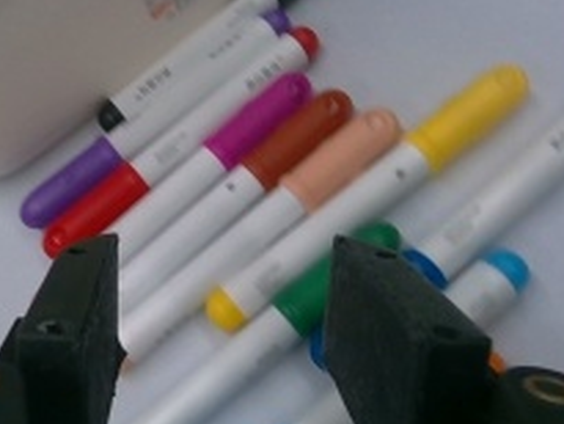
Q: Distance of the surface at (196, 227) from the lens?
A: approx. 21.1 cm
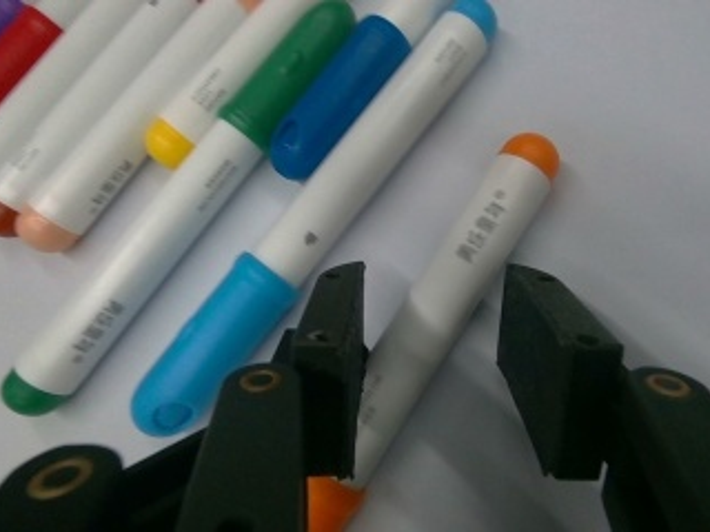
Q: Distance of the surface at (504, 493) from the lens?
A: approx. 10.2 cm
